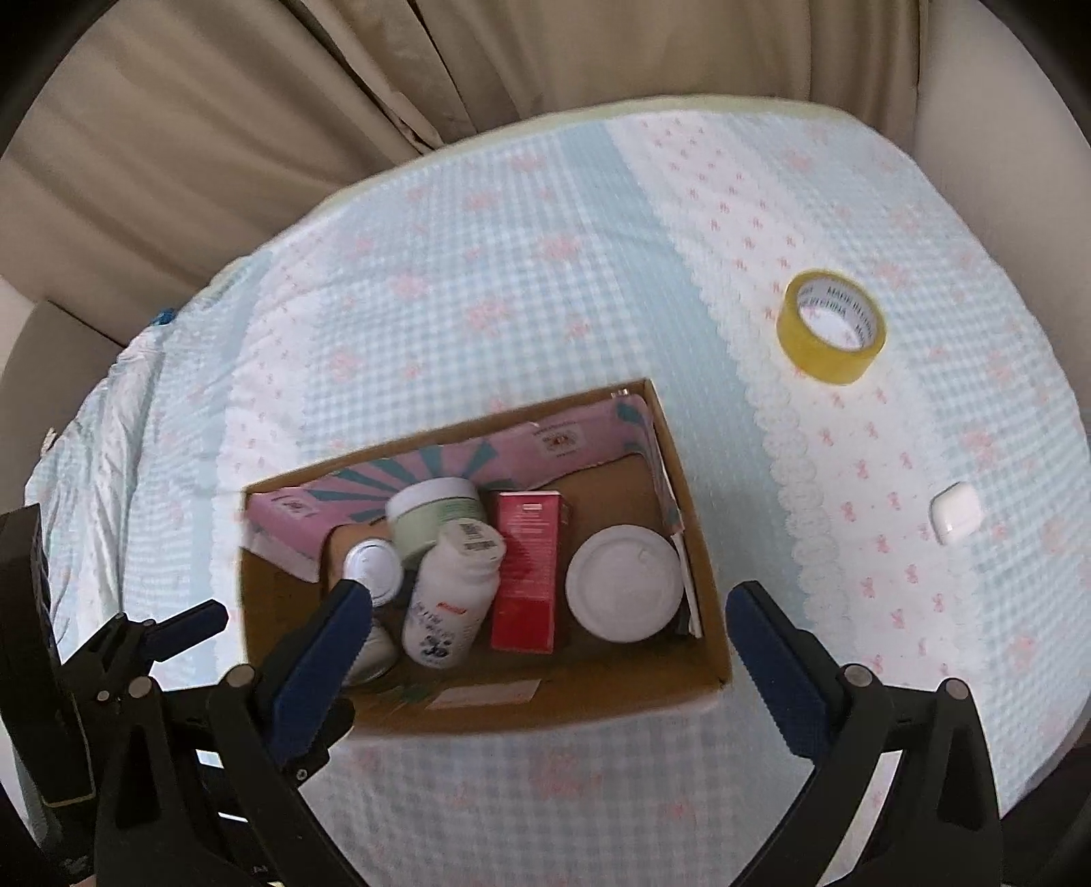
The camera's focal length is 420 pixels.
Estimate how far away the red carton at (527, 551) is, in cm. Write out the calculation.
Physical span ≈ 10.6 cm
Opposite edges: (524, 652), (529, 491)
Span in the image = √((529 - 524)² + (652 - 491)²) = 161 px
Depth = focal length × physical span / span in the image = 420 × 10.6 / 161 = 27.7 cm
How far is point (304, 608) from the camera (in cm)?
29.8
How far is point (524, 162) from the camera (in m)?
0.447
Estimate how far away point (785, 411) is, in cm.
28.4
